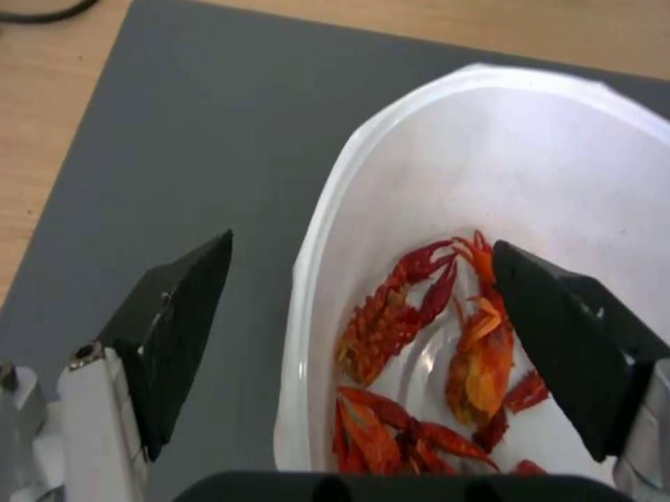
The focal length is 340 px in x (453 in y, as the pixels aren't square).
Estimate the camera's range to pixel (461, 196). -> 20.2 cm
Compare the depth of pixel (458, 157) and pixel (204, 265). Which is farther? -> pixel (458, 157)
Which of pixel (203, 62) and pixel (179, 306) is at the front, depth-wise? -> pixel (179, 306)
Estimate the distance between the camera and pixel (525, 215). -> 20.3 cm
Judging from the image, how far is pixel (458, 157) from pixel (204, 265)? -> 14.3 cm
Please report the distance between the lens and pixel (198, 300). -> 10.6 cm
